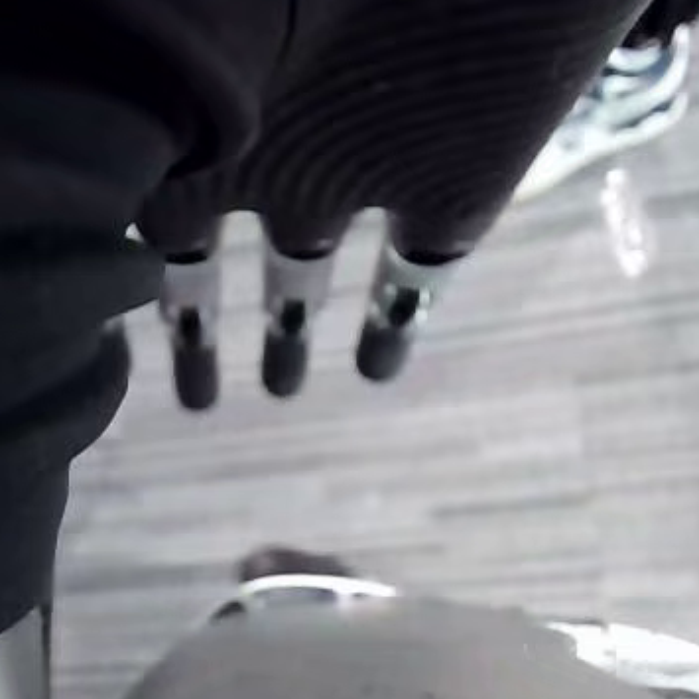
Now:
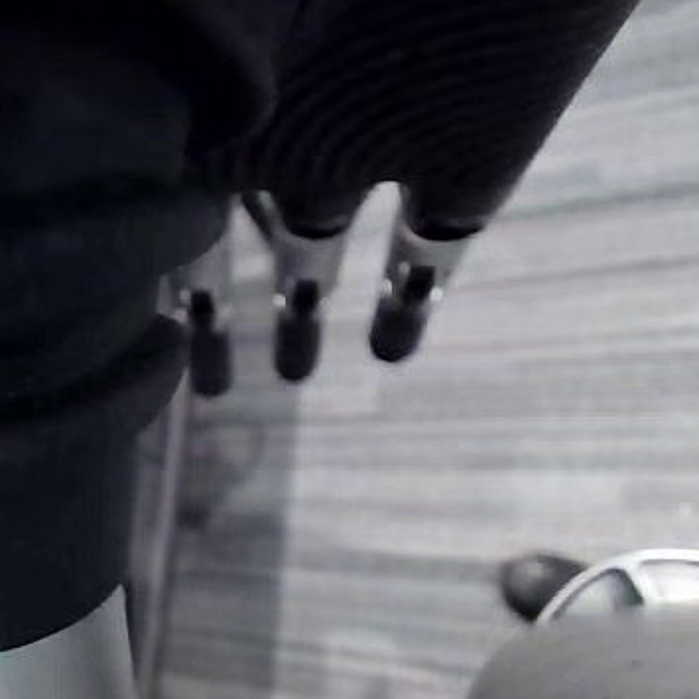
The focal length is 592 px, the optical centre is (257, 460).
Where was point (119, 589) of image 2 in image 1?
on the gripper
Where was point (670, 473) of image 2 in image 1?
[352, 469]
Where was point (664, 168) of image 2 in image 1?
hidden
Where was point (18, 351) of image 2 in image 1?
on the gripper
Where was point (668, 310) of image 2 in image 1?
[337, 331]
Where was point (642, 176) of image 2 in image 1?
hidden
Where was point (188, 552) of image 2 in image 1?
out of view
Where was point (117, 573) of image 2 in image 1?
on the gripper
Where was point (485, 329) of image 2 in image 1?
hidden
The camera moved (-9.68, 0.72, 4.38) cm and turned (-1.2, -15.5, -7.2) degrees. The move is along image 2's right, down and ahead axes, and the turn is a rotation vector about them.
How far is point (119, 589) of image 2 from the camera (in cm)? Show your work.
In image 1: it moves with the camera, so can't triangulate
Depth by eye ≈ 6.7 cm
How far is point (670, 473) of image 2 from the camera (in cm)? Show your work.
In image 1: (352, 469)
Lens distortion: small
Corrected for the turn = (352, 469) rotated by (1.2, 15.5, 7.2) degrees = (526, 480)
Parallax in x = 526 − 670 = -144 px
Pixels from centre = 526 − 257 = 269 px
Depth = (focal length × move right − pixels from centre × move ahead) ÷ parallax = (592 × (-9.68) − 269 × 4.38) ÷ (-144) = (-5730.56 − 1178.22) ÷ (-144) = -6908.78 ÷ (-144) = 48.0 cm
